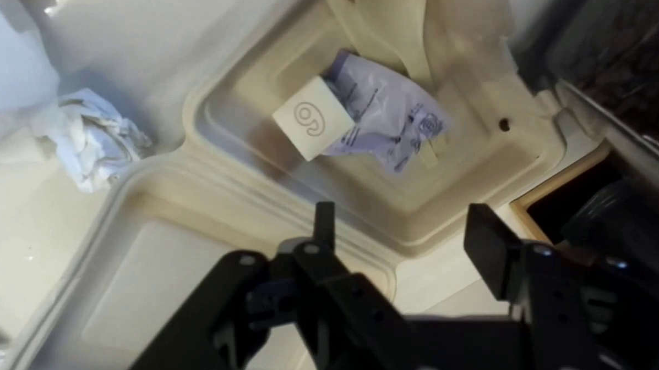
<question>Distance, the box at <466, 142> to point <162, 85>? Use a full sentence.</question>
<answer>The distance from the box at <466, 142> to point <162, 85> is 20.4 centimetres.</answer>
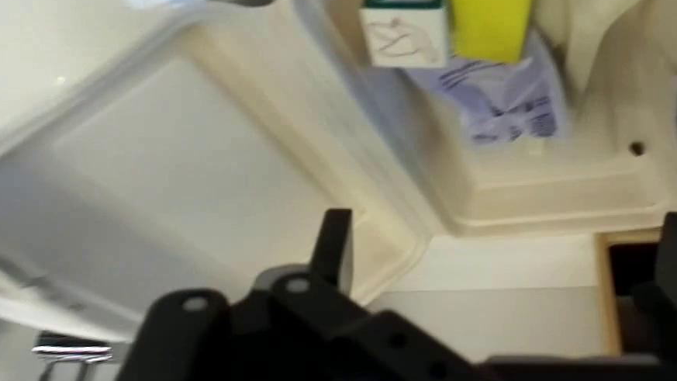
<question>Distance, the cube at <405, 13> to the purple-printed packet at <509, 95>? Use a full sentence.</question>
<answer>The distance from the cube at <405, 13> to the purple-printed packet at <509, 95> is 8.3 centimetres.</answer>
